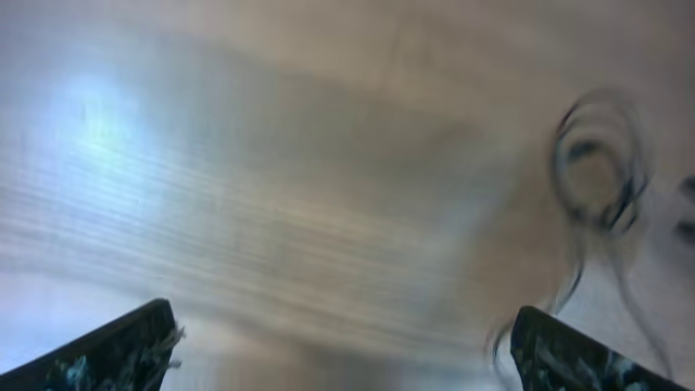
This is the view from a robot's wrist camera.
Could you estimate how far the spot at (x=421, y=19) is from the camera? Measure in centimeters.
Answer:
Close to 39.0 centimeters.
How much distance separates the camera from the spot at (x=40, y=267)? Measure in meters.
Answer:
I'd estimate 0.273 meters.
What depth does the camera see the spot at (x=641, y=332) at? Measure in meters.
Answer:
0.419 meters or so.
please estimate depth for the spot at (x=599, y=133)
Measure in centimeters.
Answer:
It's roughly 43.9 centimeters from the lens.
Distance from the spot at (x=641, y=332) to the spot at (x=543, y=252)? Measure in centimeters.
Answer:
Roughly 16.7 centimeters.
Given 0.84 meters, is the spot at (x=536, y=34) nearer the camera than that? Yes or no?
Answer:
Yes.
